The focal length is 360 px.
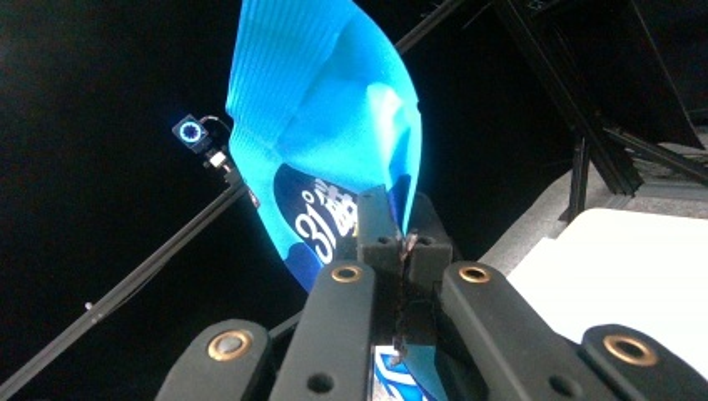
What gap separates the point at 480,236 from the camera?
1.37 metres

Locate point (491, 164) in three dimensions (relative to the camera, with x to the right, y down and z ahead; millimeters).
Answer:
(515, -131, 1351)

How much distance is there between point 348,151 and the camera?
12.9cm

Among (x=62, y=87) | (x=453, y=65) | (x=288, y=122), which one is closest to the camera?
(x=288, y=122)

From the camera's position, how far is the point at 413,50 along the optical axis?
1204mm

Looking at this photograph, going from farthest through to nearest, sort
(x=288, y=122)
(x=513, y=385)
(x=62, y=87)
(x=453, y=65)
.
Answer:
1. (x=453, y=65)
2. (x=62, y=87)
3. (x=288, y=122)
4. (x=513, y=385)

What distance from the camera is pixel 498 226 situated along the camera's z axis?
4.575 ft

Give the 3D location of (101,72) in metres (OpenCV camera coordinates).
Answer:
(-0.663, -0.334, 0.946)

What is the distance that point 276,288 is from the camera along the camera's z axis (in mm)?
1126

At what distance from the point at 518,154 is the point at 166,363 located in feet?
4.56

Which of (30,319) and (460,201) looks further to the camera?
(460,201)

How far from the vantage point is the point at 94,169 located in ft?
3.17

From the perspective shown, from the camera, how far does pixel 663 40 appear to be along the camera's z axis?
1093 millimetres

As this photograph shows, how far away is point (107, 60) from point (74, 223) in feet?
1.44

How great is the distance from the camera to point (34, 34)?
89.4 cm

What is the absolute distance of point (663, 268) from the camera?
0.40m

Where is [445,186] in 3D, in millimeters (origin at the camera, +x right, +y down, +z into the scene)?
(327, -49, 1299)

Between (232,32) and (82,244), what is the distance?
28.25 inches

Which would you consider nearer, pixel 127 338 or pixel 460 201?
pixel 127 338

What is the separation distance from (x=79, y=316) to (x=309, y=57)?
3.963 ft

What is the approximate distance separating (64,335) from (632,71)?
1846mm

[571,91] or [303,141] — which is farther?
[571,91]

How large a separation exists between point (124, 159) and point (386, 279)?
1.11 m
